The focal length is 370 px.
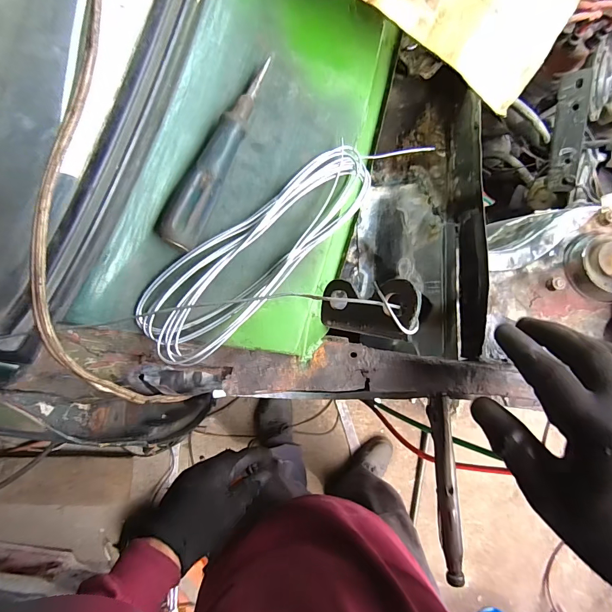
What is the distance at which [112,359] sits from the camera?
0.304 m

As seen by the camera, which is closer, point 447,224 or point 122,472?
point 447,224

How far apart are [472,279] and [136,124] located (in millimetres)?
318

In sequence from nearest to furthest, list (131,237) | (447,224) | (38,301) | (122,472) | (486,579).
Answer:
(38,301)
(131,237)
(447,224)
(122,472)
(486,579)

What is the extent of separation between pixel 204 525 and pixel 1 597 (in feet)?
3.920

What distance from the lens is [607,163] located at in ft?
2.024

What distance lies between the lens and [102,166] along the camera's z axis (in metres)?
0.256

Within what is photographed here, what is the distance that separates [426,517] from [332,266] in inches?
53.02

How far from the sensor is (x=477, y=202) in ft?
1.191

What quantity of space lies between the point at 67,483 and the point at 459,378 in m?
1.364

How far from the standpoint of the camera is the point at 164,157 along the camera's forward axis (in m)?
0.276

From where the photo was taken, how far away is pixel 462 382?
1.107 feet

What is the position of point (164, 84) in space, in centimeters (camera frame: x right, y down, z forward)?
(-9.8, -15.4, 26.7)

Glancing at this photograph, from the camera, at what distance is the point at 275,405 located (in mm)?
1284

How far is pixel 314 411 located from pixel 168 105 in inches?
46.67

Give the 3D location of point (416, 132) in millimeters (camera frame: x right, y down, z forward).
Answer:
(130, -202, 432)

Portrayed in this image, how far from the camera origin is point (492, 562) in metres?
1.357

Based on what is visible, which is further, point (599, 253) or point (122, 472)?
point (122, 472)

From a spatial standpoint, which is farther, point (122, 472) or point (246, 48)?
point (122, 472)

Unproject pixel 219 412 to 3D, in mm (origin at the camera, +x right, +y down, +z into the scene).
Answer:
(-307, 384, 1304)

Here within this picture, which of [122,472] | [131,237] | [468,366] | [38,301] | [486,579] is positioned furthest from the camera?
[486,579]

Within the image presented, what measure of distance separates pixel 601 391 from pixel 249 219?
269 mm

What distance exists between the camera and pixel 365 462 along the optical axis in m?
1.261
